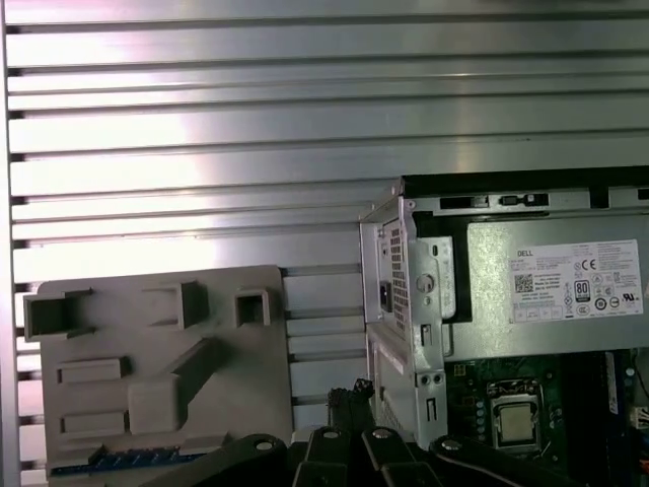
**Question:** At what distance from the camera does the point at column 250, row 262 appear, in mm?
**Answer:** 370 millimeters or so.

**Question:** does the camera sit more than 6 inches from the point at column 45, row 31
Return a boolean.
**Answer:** True

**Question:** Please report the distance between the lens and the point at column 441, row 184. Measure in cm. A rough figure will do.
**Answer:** It's 21 centimeters away.

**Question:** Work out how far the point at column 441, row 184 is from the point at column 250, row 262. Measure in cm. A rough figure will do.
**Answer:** Roughly 21 centimeters in a straight line.

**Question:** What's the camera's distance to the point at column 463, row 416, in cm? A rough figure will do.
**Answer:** 36 centimeters, roughly.

